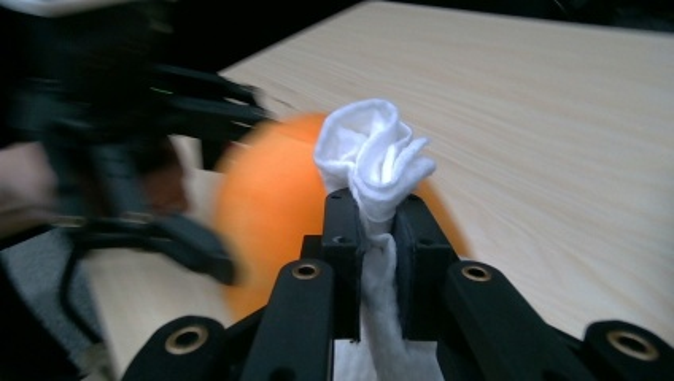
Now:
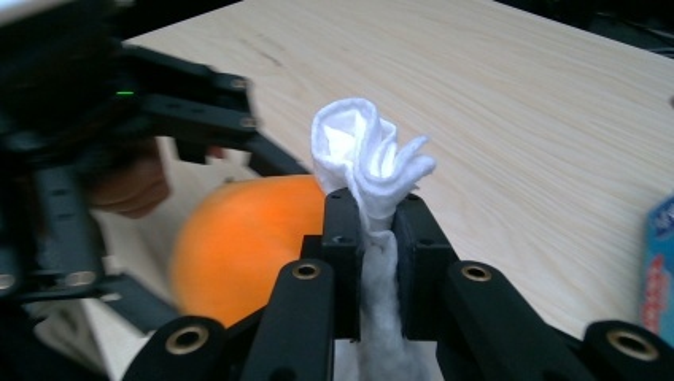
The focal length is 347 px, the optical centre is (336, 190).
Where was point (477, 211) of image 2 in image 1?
[500, 224]
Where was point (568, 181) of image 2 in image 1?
[598, 180]
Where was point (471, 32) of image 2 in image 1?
[475, 48]
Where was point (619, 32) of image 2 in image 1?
[648, 24]
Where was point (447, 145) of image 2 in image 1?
[461, 160]
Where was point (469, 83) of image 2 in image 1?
[478, 96]
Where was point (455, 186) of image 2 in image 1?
[473, 200]
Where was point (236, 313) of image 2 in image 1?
hidden
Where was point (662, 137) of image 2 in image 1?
out of view
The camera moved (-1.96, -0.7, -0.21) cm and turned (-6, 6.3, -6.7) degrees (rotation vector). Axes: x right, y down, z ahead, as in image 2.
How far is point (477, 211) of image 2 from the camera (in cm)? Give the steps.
Match in image 1: (500, 224)
Lens distortion: small
With the camera's turn undone = (500, 224) rotated by (6, -6.3, 6.7) degrees = (452, 203)
Disparity in x = 452 - 477 = -25 px
Pixels from centre = 452 - 336 = 116 px
Depth = (focal length · move right - pixels from centre · move ahead) / disparity = (347 · (-1.96) - 116 · (-0.21)) / (-25) = (-680.12 - (-24.36)) / (-25) = -655.76 / (-25) = 26.2 cm
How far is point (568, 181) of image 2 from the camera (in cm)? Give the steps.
Match in image 1: (598, 180)
Lens distortion: small
With the camera's turn undone = (598, 180) rotated by (6, -6.3, 6.7) degrees = (545, 172)
Disparity in x = 545 - 568 = -23 px
Pixels from centre = 545 - 336 = 209 px
Depth = (focal length · move right - pixels from centre · move ahead) / disparity = (347 · (-1.96) - 209 · (-0.21)) / (-23) = (-680.12 - (-43.89)) / (-23) = -636.23 / (-23) = 27.7 cm
